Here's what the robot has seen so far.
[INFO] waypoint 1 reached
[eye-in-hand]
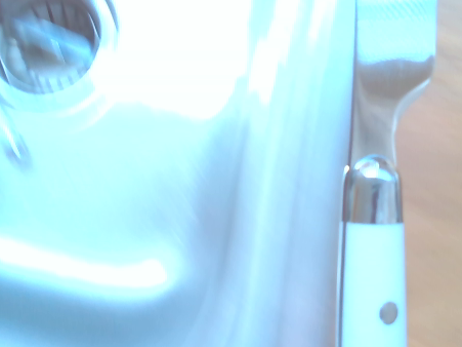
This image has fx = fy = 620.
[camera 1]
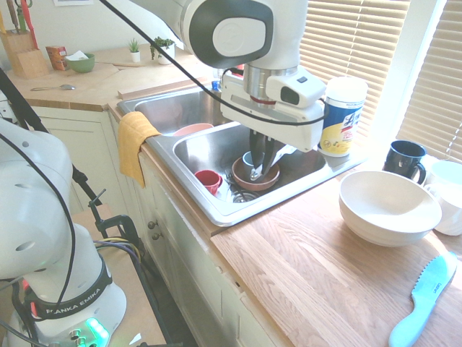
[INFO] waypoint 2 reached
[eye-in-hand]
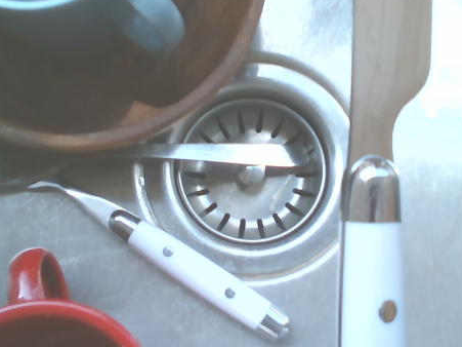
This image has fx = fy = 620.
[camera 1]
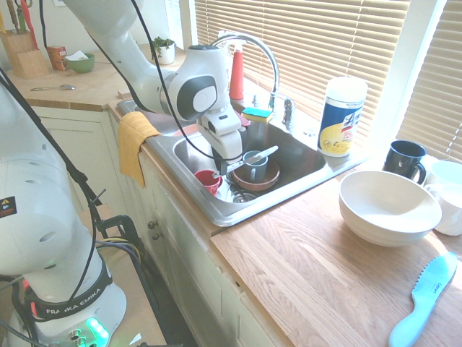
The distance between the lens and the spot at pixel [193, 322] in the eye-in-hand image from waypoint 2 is thirty centimetres.
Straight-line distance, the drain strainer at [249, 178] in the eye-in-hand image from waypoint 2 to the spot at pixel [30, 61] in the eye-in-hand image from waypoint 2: thirteen centimetres.
